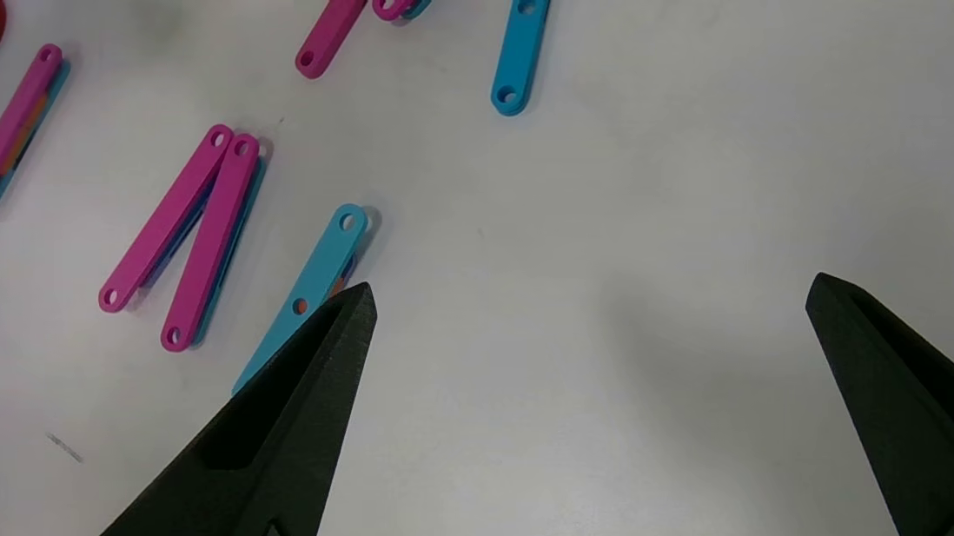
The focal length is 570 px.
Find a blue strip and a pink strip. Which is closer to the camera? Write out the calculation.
Blue strip: pixel (329, 263), depth: about 28.9 cm
Pink strip: pixel (182, 196), depth: about 32.5 cm
Compare the depths: 28.9 < 32.5
Closer: blue strip
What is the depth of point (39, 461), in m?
0.335
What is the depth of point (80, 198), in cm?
36.8
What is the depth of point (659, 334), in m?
0.248
